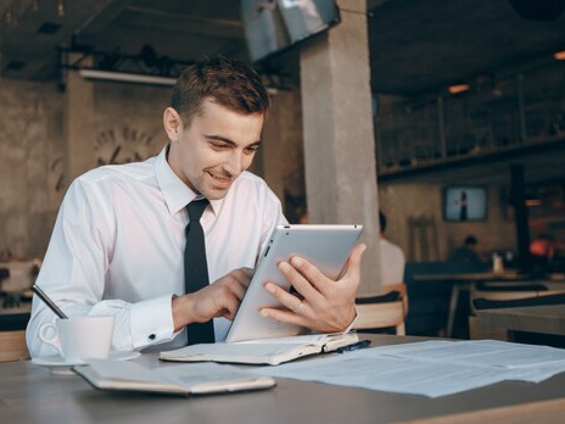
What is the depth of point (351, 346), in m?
1.324
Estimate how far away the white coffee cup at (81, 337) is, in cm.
115.6
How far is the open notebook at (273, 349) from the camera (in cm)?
124.6
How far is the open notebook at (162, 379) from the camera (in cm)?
91.4
